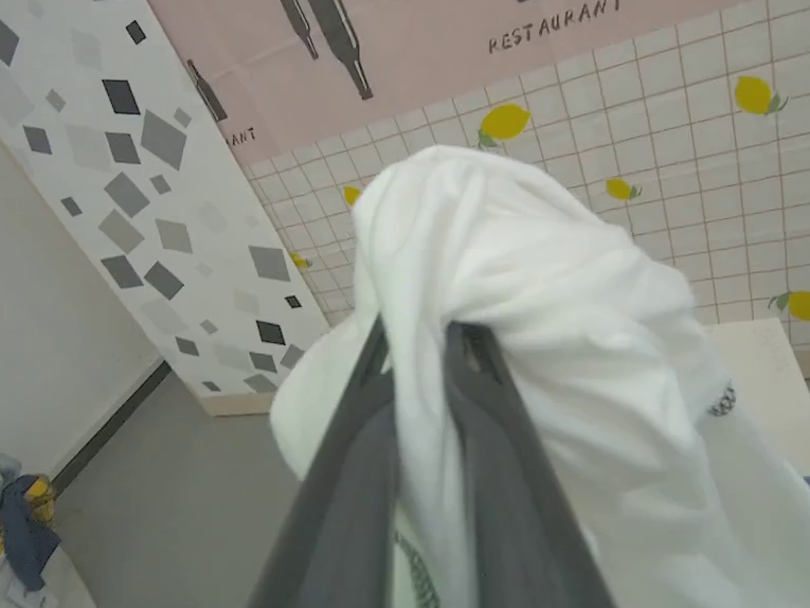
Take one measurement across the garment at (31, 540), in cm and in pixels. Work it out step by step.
Actual size ≈ 20.1 cm
Edges: (19, 479), (41, 589)
Apparent size = √((41 - 19)² + (589 - 479)²) = 112 px
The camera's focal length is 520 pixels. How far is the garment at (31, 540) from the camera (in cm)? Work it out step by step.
Depth = focal length × actual size / apparent size = 520 × 20.1 / 112 = 93.3 cm
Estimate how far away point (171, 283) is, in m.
1.13
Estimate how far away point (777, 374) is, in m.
0.71
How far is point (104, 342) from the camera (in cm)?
153.0
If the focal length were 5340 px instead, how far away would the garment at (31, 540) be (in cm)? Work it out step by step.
Depth = focal length × actual size / apparent size = 5340 × 20.1 / 112 = 958.3 cm
